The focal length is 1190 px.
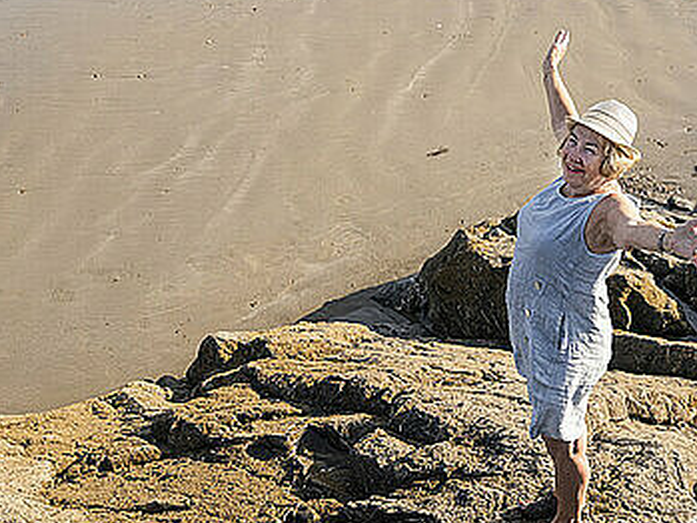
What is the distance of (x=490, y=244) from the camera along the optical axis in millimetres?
5918

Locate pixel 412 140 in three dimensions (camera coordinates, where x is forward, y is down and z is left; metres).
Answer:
(8.61, -0.87, -0.46)

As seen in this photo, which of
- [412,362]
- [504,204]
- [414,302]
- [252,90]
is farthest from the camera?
[252,90]

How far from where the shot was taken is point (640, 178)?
8133 mm

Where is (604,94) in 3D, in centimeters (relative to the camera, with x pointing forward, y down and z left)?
(929, -128, -196)

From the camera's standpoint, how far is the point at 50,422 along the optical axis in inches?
192

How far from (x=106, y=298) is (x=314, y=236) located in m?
1.40

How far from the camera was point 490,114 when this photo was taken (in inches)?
352

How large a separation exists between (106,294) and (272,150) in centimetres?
201

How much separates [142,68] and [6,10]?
179 centimetres

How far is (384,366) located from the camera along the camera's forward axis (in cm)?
479

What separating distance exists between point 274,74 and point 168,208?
6.89ft

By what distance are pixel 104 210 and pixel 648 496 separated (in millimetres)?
4896

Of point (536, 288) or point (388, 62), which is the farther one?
point (388, 62)

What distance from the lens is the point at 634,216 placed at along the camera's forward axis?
3081 millimetres

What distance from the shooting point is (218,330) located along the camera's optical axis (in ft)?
22.0

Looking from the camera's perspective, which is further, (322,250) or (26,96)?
(26,96)

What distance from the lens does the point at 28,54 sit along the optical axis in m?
9.71

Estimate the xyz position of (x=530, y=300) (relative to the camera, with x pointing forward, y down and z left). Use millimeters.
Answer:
(3399, 110, -511)

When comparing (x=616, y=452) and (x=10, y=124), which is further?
(x=10, y=124)

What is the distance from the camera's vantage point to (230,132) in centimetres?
867

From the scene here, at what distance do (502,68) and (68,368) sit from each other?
471 cm

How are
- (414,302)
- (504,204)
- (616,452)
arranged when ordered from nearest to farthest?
(616,452) < (414,302) < (504,204)
